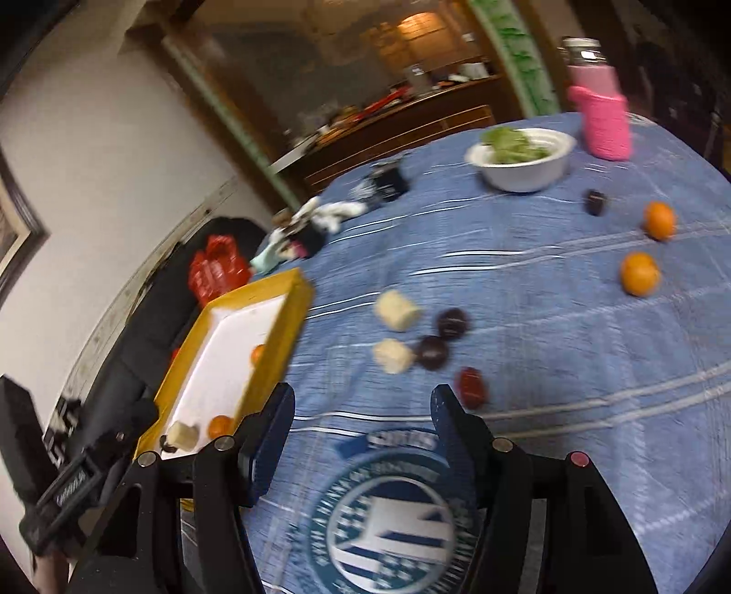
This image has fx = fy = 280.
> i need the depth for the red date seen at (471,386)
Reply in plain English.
From the viewpoint of this photo, the red date seen at (471,386) is 16.6 cm away.
